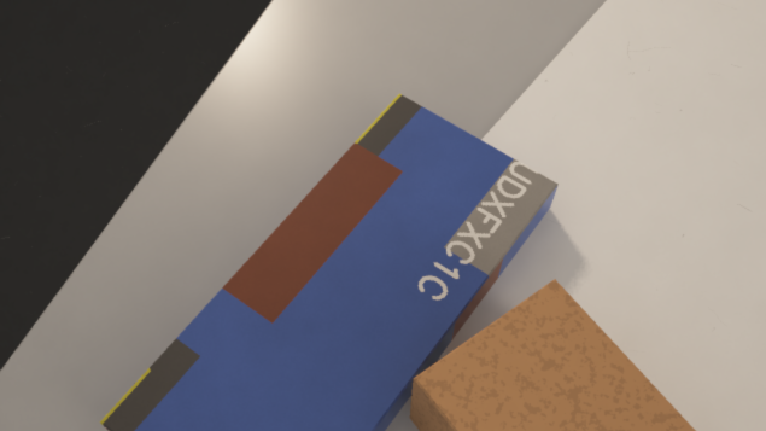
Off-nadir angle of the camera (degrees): 31
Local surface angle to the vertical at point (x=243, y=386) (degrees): 90
